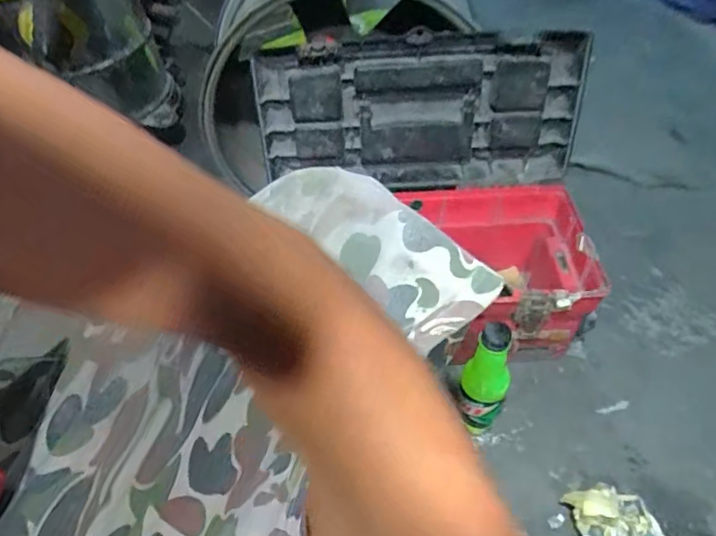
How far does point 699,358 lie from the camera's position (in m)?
0.782

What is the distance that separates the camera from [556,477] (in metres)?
0.680

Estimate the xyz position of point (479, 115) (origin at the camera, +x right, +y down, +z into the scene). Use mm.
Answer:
(168, -211, 765)

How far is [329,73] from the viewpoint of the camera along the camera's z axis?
2.420ft

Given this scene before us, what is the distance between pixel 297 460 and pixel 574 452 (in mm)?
497

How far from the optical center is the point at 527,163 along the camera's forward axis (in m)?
0.797

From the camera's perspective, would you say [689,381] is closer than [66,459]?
No

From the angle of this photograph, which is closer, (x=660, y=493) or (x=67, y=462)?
(x=67, y=462)

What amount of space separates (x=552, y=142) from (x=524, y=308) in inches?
10.01

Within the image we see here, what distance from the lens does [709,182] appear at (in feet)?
3.248

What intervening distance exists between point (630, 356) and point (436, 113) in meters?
0.444

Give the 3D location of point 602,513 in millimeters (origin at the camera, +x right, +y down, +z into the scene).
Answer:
(264, 265, 595)

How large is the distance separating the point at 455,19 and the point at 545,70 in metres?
0.136

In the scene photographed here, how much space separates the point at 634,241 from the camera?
3.047 feet

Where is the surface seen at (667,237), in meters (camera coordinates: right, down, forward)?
(0.514, -0.051, 0.921)

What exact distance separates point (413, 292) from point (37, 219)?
0.721 ft

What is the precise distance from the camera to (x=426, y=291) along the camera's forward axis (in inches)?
13.48

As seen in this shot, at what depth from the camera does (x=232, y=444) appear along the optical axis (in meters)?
0.280

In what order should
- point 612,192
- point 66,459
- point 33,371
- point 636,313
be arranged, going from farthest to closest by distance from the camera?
point 612,192 → point 636,313 → point 33,371 → point 66,459

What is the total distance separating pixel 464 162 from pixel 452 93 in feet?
0.346

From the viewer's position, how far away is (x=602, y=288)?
26.05 inches

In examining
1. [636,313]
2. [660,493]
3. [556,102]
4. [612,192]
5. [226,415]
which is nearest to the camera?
[226,415]

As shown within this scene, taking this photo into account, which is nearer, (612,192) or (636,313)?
(636,313)
